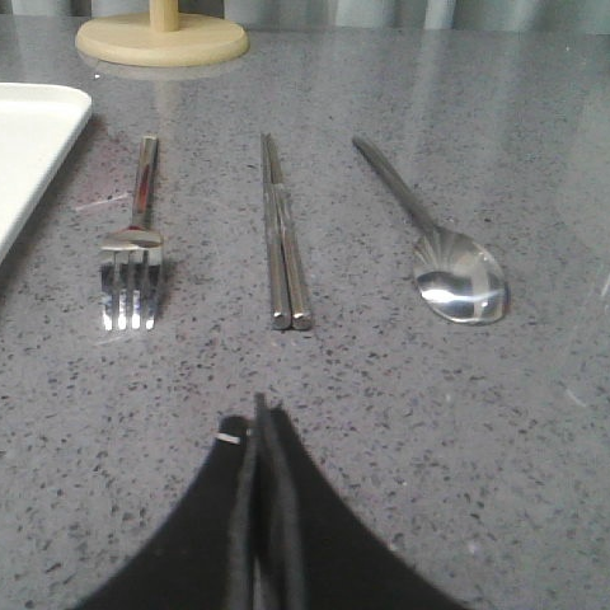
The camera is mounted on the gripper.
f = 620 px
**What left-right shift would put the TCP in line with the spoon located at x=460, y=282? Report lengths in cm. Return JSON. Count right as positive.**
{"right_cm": 8.2}

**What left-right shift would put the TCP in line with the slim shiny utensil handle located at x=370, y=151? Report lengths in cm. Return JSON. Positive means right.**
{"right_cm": 6.6}

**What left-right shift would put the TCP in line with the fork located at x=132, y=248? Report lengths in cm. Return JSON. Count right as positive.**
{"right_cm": -4.6}

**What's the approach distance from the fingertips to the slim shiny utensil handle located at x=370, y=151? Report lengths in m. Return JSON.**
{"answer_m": 0.265}

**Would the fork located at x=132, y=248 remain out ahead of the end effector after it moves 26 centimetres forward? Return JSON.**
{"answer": false}

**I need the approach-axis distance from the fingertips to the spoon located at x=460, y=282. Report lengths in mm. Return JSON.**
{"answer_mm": 141}

